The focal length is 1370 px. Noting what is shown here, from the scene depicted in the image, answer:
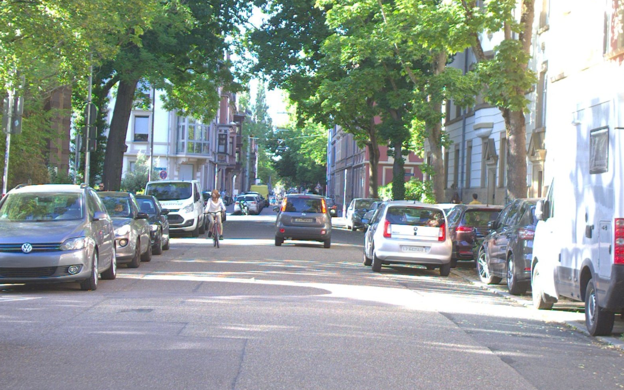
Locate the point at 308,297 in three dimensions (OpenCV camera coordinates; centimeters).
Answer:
(-6, 146, 1964)

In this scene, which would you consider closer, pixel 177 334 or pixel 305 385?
pixel 305 385

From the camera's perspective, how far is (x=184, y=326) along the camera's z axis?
14.8m

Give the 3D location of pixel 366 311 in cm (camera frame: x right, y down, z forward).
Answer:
(70, 149, 1751)

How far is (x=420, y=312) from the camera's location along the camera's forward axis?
715 inches

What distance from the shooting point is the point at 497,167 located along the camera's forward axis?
53.0 metres

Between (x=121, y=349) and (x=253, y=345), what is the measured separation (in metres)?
1.37

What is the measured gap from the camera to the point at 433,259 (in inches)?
1099

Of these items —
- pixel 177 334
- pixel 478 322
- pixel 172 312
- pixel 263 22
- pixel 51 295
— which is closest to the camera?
pixel 177 334

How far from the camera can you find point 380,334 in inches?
584

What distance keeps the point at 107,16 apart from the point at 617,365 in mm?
12688

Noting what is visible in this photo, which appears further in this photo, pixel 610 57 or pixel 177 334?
pixel 610 57

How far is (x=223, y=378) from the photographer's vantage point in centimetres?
1086

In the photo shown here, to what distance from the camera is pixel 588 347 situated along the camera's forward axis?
15.1 metres

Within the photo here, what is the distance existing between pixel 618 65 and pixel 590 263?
56.3ft

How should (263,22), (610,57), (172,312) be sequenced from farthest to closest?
(263,22)
(610,57)
(172,312)

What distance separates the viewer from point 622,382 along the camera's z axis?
12.1 m

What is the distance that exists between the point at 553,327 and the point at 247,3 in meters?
46.7

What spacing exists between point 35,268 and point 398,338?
678cm

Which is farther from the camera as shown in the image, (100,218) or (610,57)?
(610,57)

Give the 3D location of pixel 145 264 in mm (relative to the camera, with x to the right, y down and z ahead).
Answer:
(-3193, 1335, 26263)

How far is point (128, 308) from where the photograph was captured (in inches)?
664

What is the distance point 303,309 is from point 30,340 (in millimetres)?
4892
